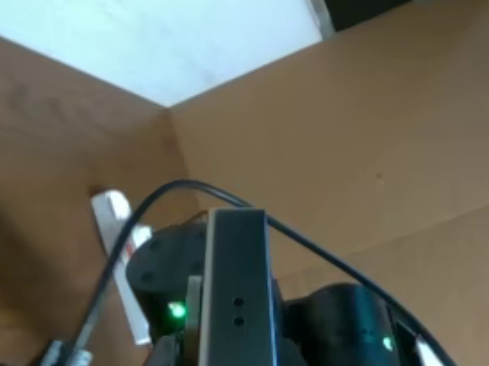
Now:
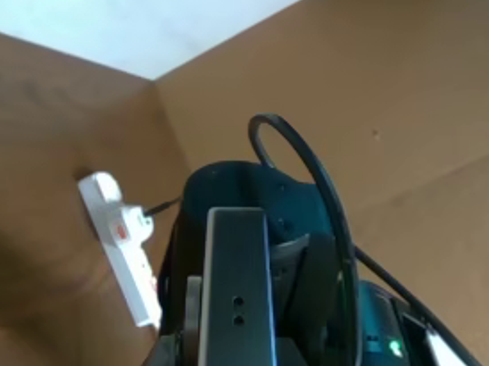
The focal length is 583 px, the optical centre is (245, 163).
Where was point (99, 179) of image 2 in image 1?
[111, 197]
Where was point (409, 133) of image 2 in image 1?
[413, 178]
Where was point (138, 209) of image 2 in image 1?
[147, 229]
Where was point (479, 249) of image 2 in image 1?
[473, 297]
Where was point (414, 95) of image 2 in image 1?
[420, 143]
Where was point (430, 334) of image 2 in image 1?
moved
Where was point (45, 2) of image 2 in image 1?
[78, 25]
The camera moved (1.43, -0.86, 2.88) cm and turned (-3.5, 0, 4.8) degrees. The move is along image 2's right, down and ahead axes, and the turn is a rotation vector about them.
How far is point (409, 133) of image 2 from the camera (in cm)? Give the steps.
In image 1: (413, 178)
Lens distortion: small
Corrected for the turn = (413, 178) rotated by (3.5, 0, -4.8) degrees = (412, 128)
Parallax in y = 128 - 133 = -5 px, too small to triangulate
Estimated depth ~ 102.9 cm
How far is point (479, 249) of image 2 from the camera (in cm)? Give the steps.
In image 1: (473, 297)
Lens distortion: small
Corrected for the turn = (473, 297) rotated by (3.5, 0, -4.8) degrees = (479, 241)
Parallax in y = 241 - 249 = -8 px, too small to triangulate
Estimated depth ~ 99.1 cm
